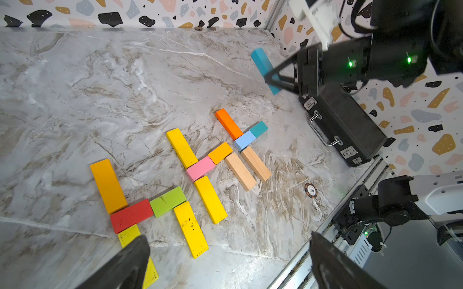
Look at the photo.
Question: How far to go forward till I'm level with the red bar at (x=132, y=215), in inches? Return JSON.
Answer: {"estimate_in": 5.4}

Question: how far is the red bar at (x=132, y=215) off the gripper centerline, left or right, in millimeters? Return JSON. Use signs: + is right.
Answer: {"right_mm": -164}

